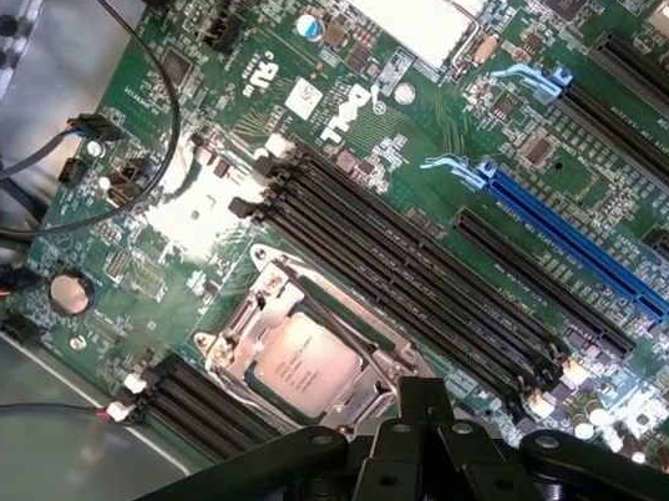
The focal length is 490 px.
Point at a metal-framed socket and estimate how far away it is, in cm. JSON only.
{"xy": [241, 329], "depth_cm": 23.0}
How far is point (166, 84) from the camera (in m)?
0.195
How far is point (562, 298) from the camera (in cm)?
19.5
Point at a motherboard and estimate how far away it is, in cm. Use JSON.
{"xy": [483, 203], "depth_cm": 20.1}
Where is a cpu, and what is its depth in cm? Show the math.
Location: (303, 357)
Edges: (266, 336), (338, 394)
Apparent size = √((338 - 266)² + (394 - 336)²) = 92 px
Real size ≈ 4.3 cm
Depth = focal length × real size / apparent size = 490 × 4.3 / 92 = 22.9 cm
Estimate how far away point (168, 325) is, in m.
0.241
